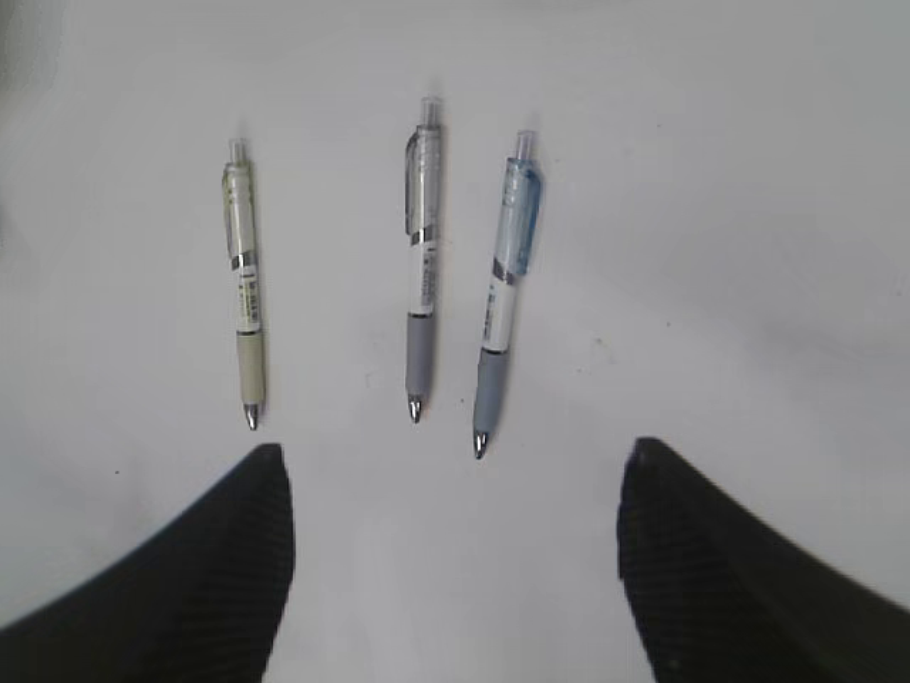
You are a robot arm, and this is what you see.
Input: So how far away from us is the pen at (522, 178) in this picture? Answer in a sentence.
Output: Measured from the camera, the pen at (522, 178) is 11.4 in away.
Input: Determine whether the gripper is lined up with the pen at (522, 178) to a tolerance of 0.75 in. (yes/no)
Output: no
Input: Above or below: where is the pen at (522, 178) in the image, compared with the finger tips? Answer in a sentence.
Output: The pen at (522, 178) appears above the finger tips in the image.
